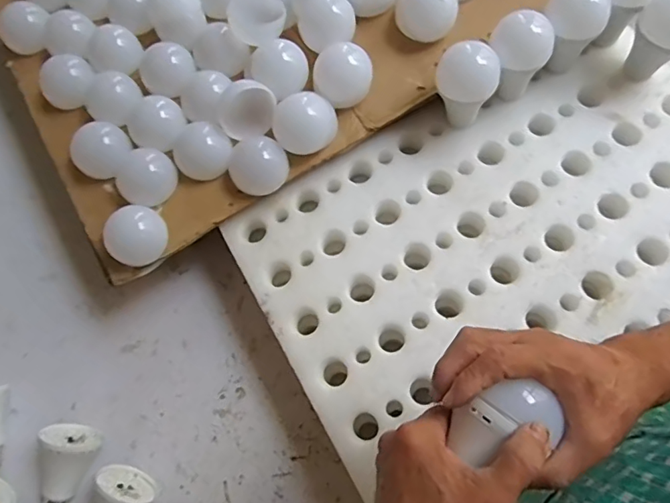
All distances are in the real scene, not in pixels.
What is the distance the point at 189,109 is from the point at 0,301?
1.204 feet

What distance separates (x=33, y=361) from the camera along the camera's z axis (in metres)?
0.631

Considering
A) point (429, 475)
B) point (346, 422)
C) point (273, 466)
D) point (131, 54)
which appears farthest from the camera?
point (131, 54)

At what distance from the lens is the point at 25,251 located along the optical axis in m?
0.697

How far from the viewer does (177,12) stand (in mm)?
617

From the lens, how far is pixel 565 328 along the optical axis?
51.1cm

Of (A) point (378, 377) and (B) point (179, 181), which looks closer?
(A) point (378, 377)

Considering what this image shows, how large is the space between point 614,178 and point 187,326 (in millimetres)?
526

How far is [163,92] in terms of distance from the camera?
23.63 inches

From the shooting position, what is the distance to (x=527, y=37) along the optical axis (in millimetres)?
535

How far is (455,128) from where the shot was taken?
0.599 metres

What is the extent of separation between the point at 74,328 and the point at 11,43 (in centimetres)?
38.1

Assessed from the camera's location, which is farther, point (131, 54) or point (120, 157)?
point (131, 54)

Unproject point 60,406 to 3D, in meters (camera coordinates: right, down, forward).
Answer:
(-0.332, 0.187, 0.608)

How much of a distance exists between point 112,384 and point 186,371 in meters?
0.093

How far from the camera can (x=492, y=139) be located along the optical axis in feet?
1.953

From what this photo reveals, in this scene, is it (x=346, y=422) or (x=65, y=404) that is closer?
(x=346, y=422)

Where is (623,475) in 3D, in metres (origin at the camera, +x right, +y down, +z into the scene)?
(0.174, 0.136, 0.309)

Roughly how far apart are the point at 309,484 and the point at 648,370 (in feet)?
1.220

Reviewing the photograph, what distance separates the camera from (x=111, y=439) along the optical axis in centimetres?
58.7

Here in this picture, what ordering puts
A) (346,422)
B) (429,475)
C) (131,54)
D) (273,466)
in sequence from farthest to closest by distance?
1. (131,54)
2. (273,466)
3. (346,422)
4. (429,475)

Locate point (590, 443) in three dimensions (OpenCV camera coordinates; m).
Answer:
(0.154, 0.116, 0.307)

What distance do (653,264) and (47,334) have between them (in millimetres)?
716
